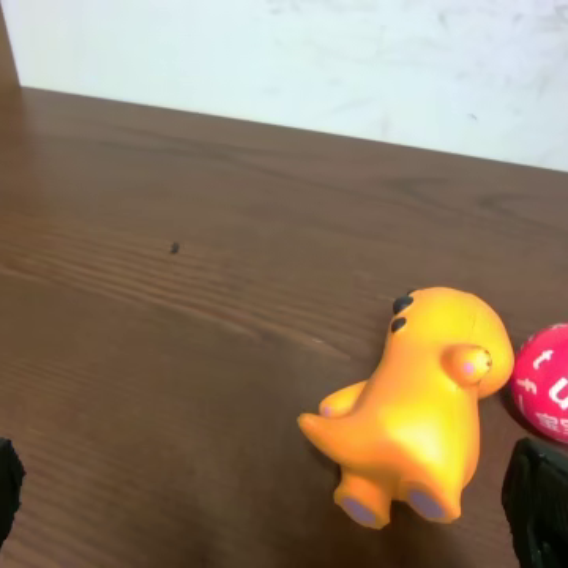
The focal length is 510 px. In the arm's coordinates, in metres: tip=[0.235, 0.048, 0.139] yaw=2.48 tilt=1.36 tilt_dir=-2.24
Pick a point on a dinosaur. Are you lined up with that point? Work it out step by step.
Dinosaur: pixel (423, 412)
Where the gripper would land if it went straight down: below the image
Offset right in the image ≈ 0.075 m
Offset up in the image ≈ 0.083 m
Image right, in the arm's axes = (cos(yaw), sin(yaw)) = (cos(2.48), sin(2.48)) = (-0.789, 0.614)
Image up, in the arm's axes = (-sin(yaw), cos(yaw)) = (-0.614, -0.789)
Move = offset right * image right + offset up * image up = 0.075 * (-0.789, 0.614) + 0.083 * (-0.614, -0.789) = (-0.110, -0.019) m
Goal = tip + move = (0.235, 0.048) + (-0.110, -0.019) = (0.125, 0.029) m
Distance to move = sqrt((-0.110)^2 + (-0.019)^2) = 0.112 m
Lined up (within 0.02 m)? 0.112 >= 0.02, so no
